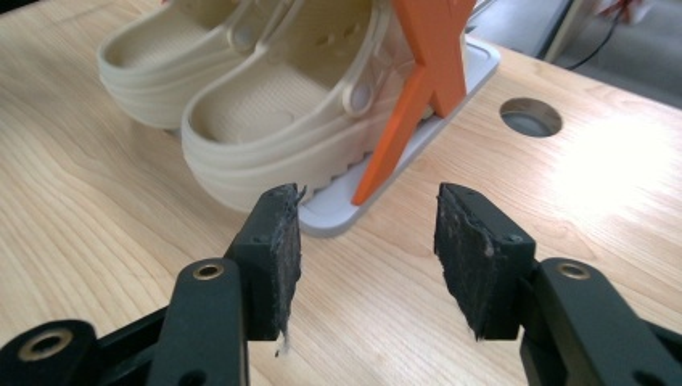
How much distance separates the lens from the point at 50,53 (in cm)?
36.3

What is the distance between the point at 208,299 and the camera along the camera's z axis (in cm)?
6.3

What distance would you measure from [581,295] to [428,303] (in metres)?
0.141

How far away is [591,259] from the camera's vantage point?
0.697 feet

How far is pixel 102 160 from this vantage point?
26.9cm

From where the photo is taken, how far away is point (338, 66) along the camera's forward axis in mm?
271

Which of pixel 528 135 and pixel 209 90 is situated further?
pixel 528 135

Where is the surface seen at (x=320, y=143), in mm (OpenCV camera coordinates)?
(-11, -29, 203)

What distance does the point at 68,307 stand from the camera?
20.0cm

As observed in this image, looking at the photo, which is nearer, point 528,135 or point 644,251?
point 644,251

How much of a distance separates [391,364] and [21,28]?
52.2cm

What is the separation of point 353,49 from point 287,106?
90mm

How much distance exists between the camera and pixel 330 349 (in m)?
0.183

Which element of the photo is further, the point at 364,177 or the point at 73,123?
the point at 73,123

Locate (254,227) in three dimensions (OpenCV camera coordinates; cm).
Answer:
(-2.0, 0.8, 8.1)

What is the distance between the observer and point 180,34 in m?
0.285

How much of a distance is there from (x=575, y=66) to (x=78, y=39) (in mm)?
1645

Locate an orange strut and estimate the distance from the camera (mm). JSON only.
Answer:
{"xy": [402, 121], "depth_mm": 204}
